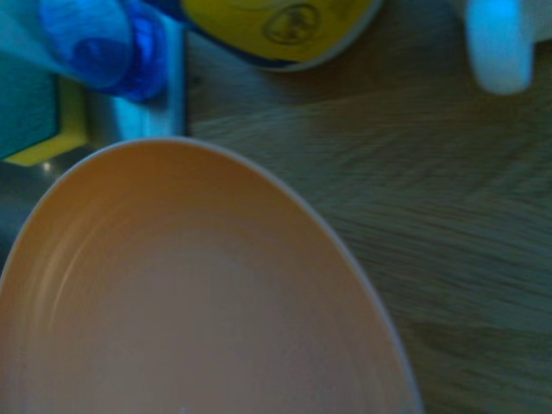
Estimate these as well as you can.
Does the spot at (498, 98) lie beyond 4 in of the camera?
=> Yes
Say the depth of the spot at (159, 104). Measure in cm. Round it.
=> ~34 cm
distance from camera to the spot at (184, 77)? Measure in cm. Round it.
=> ~33 cm
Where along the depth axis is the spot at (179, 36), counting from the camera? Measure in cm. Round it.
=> ~33 cm
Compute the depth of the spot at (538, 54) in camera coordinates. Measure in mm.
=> ~230 mm
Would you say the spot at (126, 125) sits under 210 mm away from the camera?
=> No
